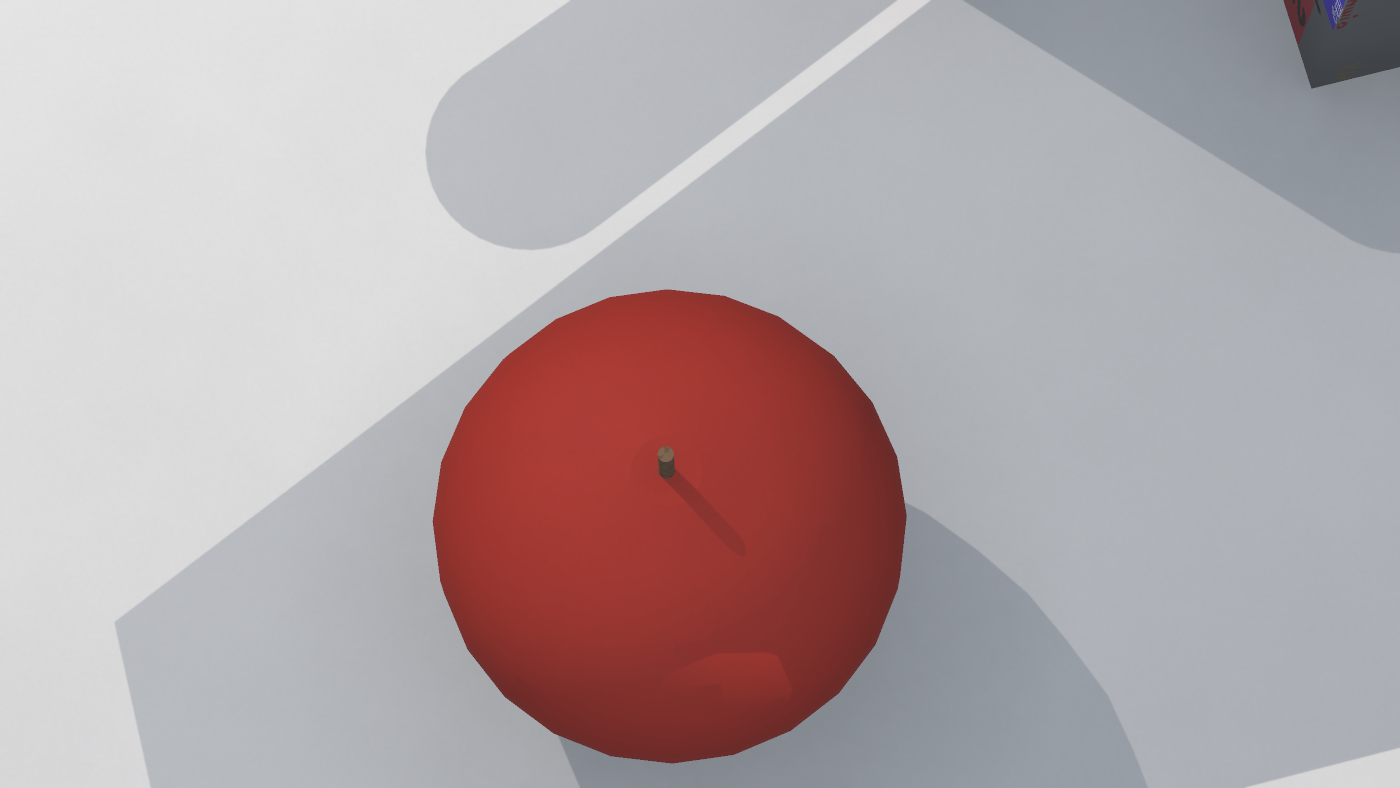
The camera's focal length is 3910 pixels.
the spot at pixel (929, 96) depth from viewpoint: 69.9 centimetres
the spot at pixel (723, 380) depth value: 61.4 centimetres
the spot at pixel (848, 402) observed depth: 62.6 centimetres
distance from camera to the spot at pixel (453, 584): 62.8 centimetres
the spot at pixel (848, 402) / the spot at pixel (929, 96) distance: 9.3 centimetres
